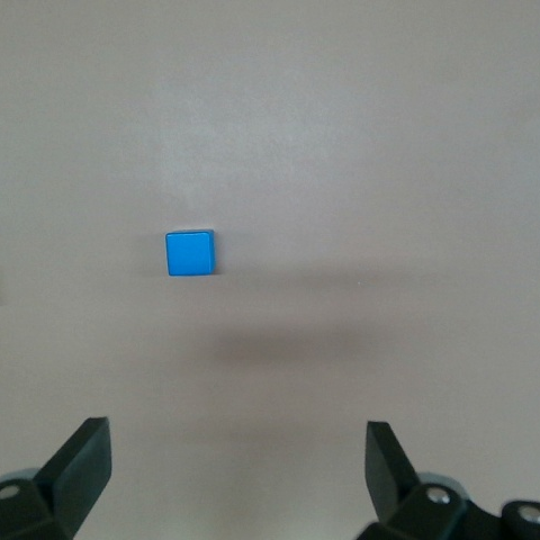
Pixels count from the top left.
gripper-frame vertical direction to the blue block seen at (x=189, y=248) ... Up.
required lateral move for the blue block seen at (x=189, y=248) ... Left.
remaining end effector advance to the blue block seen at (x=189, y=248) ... 0.34m.
